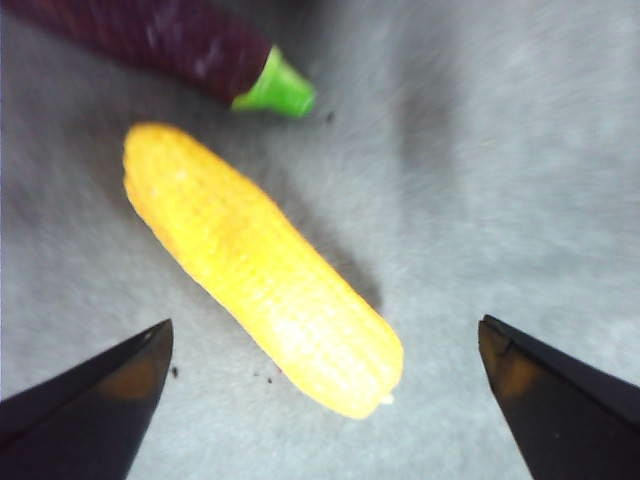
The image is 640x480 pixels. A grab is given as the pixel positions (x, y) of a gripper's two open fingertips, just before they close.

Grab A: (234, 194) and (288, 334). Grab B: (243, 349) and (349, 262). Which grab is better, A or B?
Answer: B

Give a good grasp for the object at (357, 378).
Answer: [[205, 322], [316, 214]]

